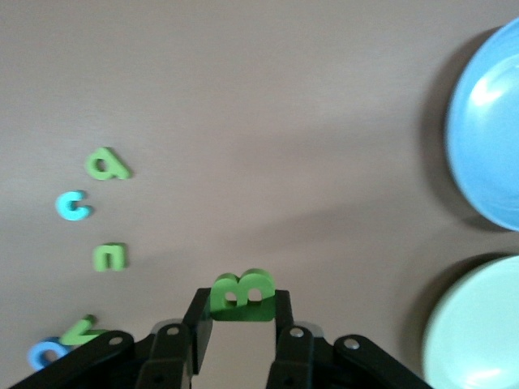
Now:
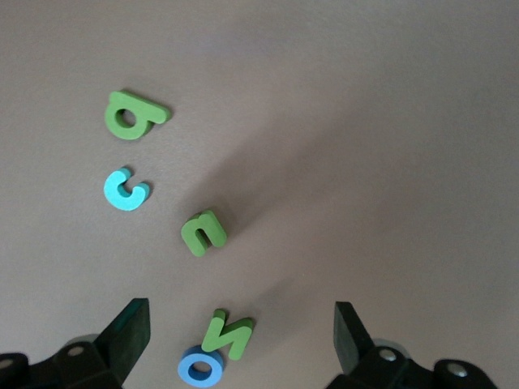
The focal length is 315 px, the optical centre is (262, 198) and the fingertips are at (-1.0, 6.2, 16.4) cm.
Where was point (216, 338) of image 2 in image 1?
[76, 335]
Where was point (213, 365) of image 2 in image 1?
[59, 356]
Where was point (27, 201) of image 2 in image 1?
out of view
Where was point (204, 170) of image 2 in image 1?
[132, 218]
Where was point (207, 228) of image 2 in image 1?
[113, 255]
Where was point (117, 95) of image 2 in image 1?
[103, 150]
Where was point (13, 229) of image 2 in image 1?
out of view
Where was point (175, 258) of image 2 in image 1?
[80, 265]
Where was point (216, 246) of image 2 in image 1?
[113, 270]
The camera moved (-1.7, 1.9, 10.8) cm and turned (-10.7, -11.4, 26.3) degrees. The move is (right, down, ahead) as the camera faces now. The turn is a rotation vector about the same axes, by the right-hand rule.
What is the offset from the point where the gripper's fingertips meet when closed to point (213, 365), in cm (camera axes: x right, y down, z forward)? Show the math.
In image 1: (59, 356)
Lens distortion: small
Corrected for the turn = (59, 356) rotated by (10.7, 11.4, -26.3) degrees = (211, 329)
Parallax in y = 329 - 365 = -36 px
Pixels from centre = 329 - 198 = 131 px
Depth = (focal length * move down - pixels from centre * move ahead) / parallax = (315 * 1.9 - 131 * 10.8) / (-36) = (598.5 - 1414.8) / (-36) = -816.3 / (-36) = 22.7 cm
Right of the camera ≈ -3.5 cm
Down from the camera ≈ 12.3 cm
Offset = (right, down, depth) - fingertips = (-3.5, 12.3, 22.7) - (-1.0, 6.2, 16.4) = (-2.5, 6.1, 6.3) cm
Between the fingers? no
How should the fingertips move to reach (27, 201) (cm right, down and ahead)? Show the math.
In image 1: out of view, so can't triangulate
Depth ≈ 19.8 cm
Right of the camera = (x - centre x) * depth / focal length = (27 - 262) * 19.8 / 315 = -14.8 cm
Down from the camera = (y - centre y) * depth / focal length = (201 - 198) * 19.8 / 315 = 0.2 cm
Offset = (right, down, depth) - fingertips = (-14.8, 0.2, 19.8) - (-1.0, 6.2, 16.4) = (-13.8, -6.0, 3.4) cm
Between the fingers? no
